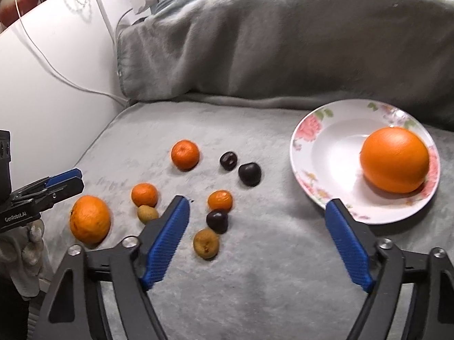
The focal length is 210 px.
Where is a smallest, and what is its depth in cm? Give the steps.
Position in the image: (220, 201)
Opposite edges: (207, 199), (233, 201)
Apparent size = sqrt((233 - 207)**2 + (201 - 199)**2) = 26 px
Real size ~ 2.8 cm
Depth = focal length * real size / apparent size = 210 * 2.8 / 26 = 22.6 cm
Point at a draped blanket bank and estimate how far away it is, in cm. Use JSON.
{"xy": [305, 38], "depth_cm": 24.3}
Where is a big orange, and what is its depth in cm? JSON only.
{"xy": [90, 219], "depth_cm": 19.8}
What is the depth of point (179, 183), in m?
0.27
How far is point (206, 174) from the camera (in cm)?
27.0
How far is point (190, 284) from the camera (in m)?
0.17
